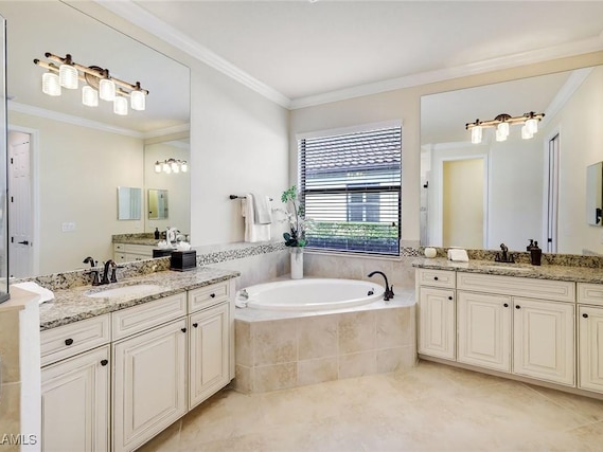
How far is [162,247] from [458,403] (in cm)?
244

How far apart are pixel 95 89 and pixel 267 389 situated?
93.7 inches

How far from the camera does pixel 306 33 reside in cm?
239

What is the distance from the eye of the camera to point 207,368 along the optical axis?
2077 mm

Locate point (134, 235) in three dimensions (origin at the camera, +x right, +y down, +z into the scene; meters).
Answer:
(-1.21, 0.07, 2.25)

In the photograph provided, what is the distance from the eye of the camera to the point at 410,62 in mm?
2869

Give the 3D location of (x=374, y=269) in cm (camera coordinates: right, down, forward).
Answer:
(81, 48, 345)

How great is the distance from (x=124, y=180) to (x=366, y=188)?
95.9 inches

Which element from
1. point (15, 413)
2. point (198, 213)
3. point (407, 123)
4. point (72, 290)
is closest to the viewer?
point (15, 413)

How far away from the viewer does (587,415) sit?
2.06 m

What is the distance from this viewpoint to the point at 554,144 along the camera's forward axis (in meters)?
2.69

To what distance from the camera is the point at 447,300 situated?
265cm

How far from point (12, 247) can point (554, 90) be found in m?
4.04

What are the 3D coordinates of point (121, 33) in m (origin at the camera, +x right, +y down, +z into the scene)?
(-1.22, -1.31, 2.11)

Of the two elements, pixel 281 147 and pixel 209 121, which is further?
pixel 281 147

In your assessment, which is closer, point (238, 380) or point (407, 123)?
point (238, 380)

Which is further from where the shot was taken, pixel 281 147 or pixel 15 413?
pixel 281 147

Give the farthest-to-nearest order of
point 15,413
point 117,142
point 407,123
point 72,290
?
1. point 407,123
2. point 117,142
3. point 72,290
4. point 15,413

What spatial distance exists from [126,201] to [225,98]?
1.38 m

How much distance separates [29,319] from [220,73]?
8.28 ft

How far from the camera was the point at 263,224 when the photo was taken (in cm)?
323

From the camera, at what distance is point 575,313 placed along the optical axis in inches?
86.5

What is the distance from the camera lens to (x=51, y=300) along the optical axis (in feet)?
5.13
